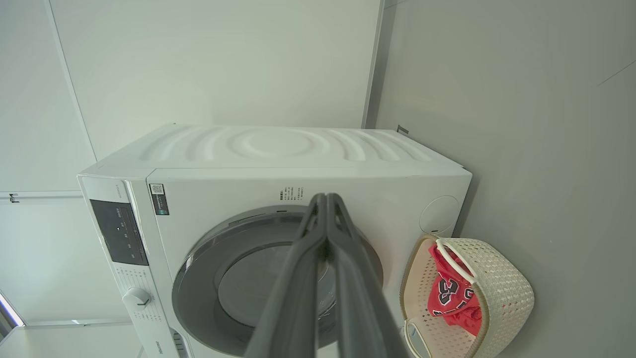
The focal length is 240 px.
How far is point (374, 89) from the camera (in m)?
0.984
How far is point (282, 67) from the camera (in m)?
0.916
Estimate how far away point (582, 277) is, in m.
0.353
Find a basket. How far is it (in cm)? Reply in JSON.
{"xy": [502, 321], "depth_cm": 37.2}
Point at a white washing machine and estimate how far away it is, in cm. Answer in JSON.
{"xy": [199, 194], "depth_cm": 45.8}
